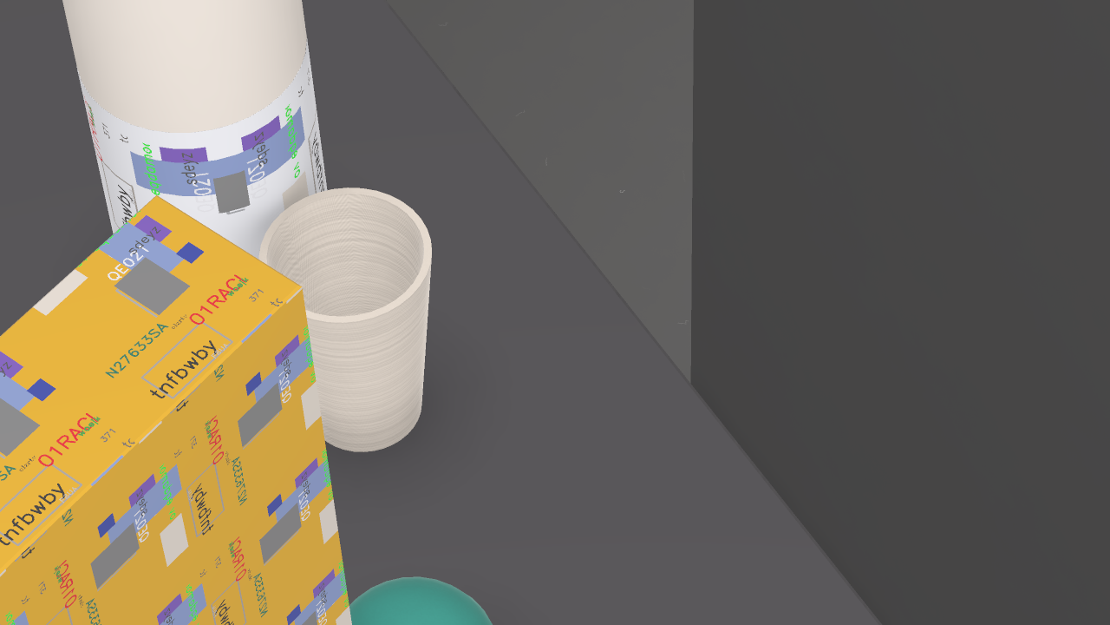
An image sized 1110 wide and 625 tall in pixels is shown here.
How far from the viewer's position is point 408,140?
4.549ft

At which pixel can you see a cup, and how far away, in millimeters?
(356,276), 1273 millimeters

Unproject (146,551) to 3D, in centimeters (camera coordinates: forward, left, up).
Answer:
(95.8, 12.3, -7.2)

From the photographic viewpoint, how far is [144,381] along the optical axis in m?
0.934

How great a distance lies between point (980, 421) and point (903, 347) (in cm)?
8.0

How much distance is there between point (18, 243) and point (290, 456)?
390 mm

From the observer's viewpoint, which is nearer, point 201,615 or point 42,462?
point 42,462

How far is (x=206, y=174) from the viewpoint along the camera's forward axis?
120.6 cm

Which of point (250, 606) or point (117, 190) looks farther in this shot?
point (117, 190)

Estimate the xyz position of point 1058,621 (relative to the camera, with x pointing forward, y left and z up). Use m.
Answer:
(1.930, -0.305, -0.187)

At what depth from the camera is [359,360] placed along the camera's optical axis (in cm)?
122.6

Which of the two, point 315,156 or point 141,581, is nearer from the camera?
point 141,581

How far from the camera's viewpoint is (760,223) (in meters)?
2.075

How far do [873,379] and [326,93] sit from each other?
701mm

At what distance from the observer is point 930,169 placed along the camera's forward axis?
1.812 m

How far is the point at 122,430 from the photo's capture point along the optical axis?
0.923 m

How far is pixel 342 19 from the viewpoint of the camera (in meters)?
1.432

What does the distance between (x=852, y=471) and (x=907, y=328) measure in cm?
20.8
